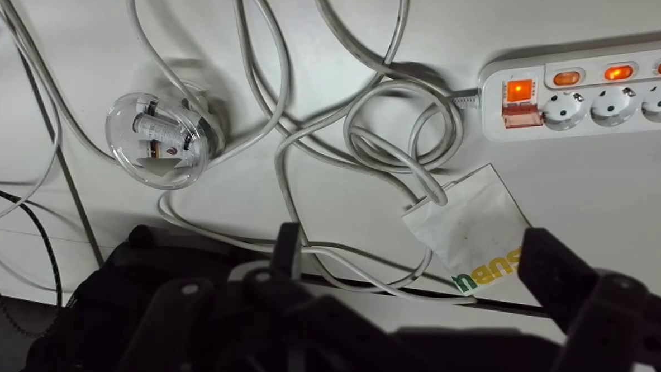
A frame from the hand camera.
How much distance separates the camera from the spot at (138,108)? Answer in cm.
48.3
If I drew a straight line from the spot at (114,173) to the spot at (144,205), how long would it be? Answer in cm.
6.2
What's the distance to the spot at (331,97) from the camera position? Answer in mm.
474
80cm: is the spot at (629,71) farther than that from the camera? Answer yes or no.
no
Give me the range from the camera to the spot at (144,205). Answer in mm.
618
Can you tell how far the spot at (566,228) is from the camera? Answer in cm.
50.2
